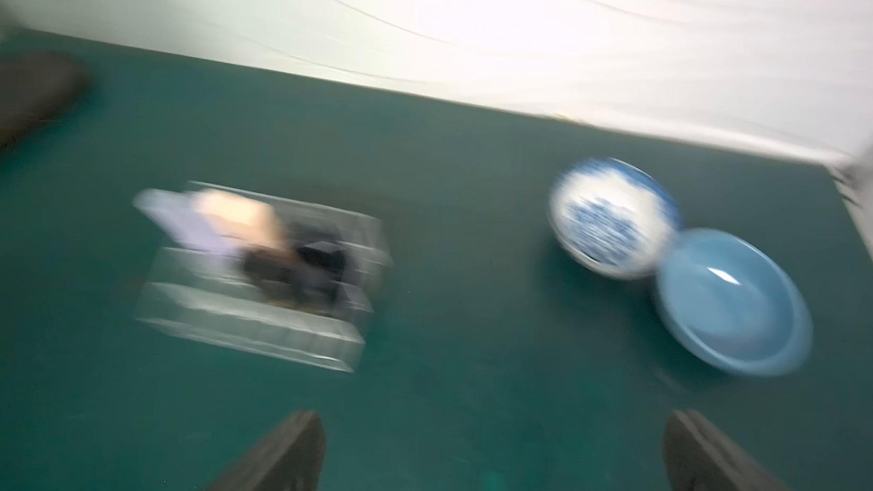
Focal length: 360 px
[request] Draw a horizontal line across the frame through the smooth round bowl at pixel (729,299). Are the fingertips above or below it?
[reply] Below
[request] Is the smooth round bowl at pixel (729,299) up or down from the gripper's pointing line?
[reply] Down
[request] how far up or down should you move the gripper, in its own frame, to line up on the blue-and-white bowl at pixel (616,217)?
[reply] Down by 6.7cm
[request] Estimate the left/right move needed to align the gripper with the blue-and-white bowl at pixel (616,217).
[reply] Right by 12.9cm
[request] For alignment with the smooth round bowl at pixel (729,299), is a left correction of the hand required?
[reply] Nope
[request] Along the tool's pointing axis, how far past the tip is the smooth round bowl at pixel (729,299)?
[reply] Roughly 21.4cm
